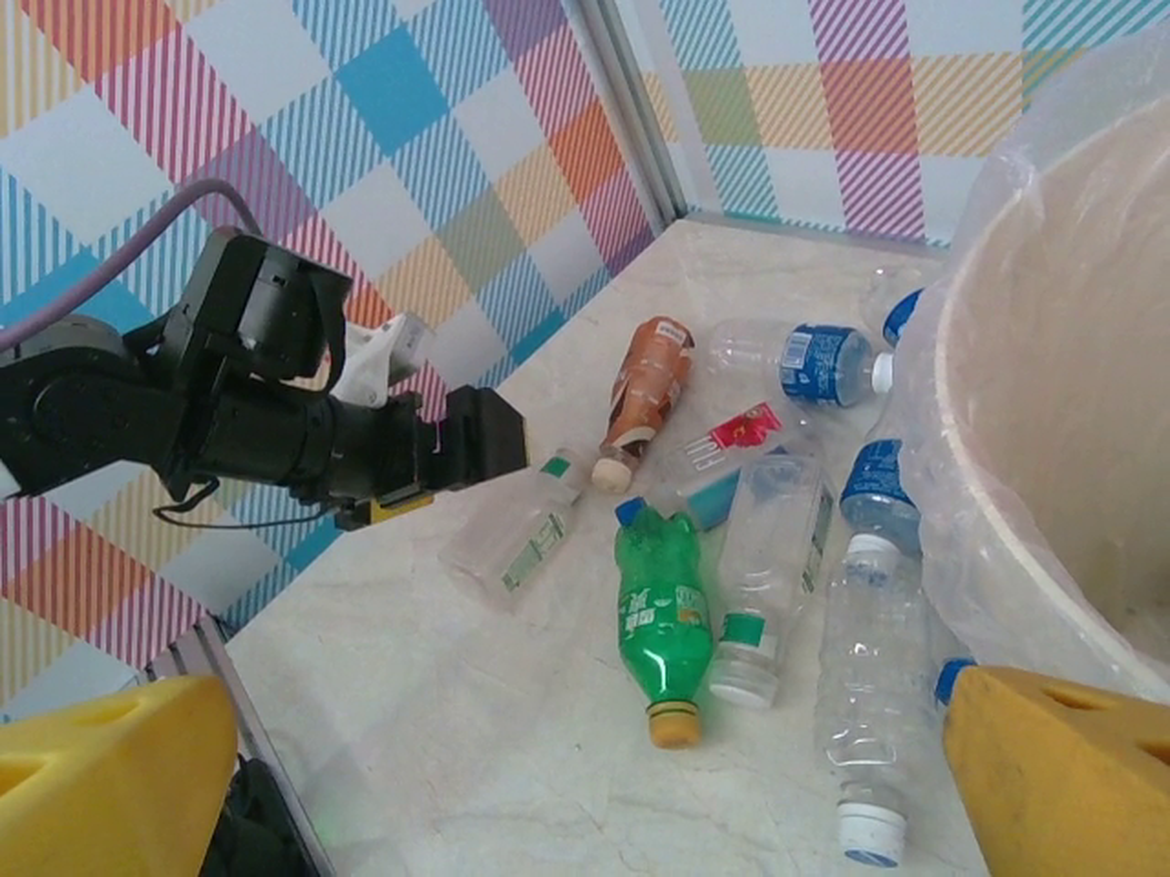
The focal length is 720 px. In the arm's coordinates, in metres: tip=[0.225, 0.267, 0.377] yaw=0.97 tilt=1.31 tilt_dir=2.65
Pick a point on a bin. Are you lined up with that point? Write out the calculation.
Bin: pixel (1063, 402)
Where the gripper would land if lowered vertically: below the image
Offset right in the image ≈ 0.141 m
Offset up in the image ≈ 0.172 m
Image right, in the arm's axes = (cos(yaw), sin(yaw)) = (cos(0.97), sin(0.97)) = (0.565, 0.825)
Image up, in the arm's axes = (-sin(yaw), cos(yaw)) = (-0.825, 0.565)
Move = offset right * image right + offset up * image up = 0.141 * (0.565, 0.825) + 0.172 * (-0.825, 0.565) = (-0.062, 0.214) m
New position = tip + move = (0.225, 0.267) + (-0.062, 0.214) = (0.163, 0.481) m
Length of the move = sqrt((-0.062)^2 + 0.214^2) = 0.223 m
Lined up (within 0.02 m)? 0.223 >= 0.02, so no
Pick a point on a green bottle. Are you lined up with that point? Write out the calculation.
Green bottle: pixel (659, 612)
Where the gripper would land if lowered vertically: below the image
Offset right in the image ≈ -0.069 m
Offset up in the image ≈ 0.219 m
Image right, in the arm's axes = (cos(yaw), sin(yaw)) = (cos(0.97), sin(0.97)) = (0.565, 0.825)
Image up, in the arm's axes = (-sin(yaw), cos(yaw)) = (-0.825, 0.565)
Move = offset right * image right + offset up * image up = -0.069 * (0.565, 0.825) + 0.219 * (-0.825, 0.565) = (-0.220, 0.067) m
New position = tip + move = (0.225, 0.267) + (-0.220, 0.067) = (0.005, 0.334) m
Length of the move = sqrt((-0.220)^2 + 0.067^2) = 0.230 m
Lined up (within 0.02 m)? 0.230 >= 0.02, so no
